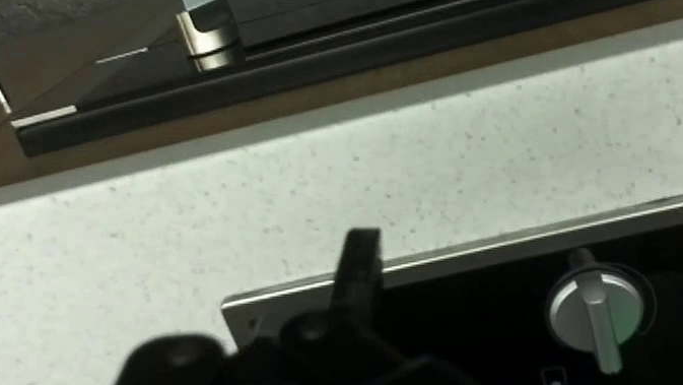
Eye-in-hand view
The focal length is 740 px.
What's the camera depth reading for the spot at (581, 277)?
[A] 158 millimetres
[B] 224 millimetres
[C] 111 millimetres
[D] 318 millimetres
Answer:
[D]
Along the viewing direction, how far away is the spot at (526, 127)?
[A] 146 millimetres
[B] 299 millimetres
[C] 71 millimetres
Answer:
[B]
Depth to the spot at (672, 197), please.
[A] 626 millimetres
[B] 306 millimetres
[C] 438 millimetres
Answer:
[B]
